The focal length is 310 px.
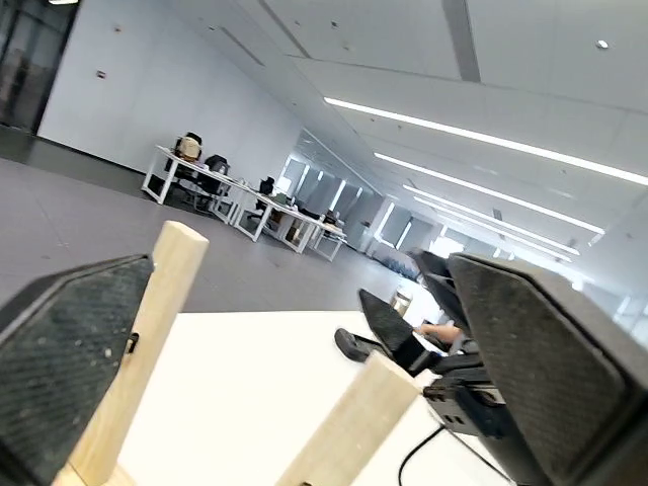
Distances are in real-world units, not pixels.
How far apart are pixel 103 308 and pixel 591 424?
0.098m

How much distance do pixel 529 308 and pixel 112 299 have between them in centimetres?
9.4

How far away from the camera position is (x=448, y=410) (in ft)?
0.683

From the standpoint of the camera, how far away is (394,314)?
266 mm

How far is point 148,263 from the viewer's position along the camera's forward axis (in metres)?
0.091

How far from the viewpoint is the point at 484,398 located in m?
0.195

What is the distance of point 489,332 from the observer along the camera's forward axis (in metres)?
0.076

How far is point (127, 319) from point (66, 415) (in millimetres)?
28

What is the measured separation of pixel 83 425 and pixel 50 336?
0.85 inches

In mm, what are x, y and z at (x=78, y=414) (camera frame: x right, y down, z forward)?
(-48, 32, 61)

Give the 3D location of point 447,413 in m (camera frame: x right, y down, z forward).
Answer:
(0.088, 0.111, 0.212)

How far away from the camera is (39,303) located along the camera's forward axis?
0.183 ft

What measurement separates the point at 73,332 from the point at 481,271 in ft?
0.307

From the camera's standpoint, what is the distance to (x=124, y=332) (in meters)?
0.081

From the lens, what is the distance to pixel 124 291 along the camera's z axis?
3.16 inches

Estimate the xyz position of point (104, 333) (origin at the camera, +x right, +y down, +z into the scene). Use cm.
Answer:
(-5.0, 1.9, 7.3)

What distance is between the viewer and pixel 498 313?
7.2 centimetres
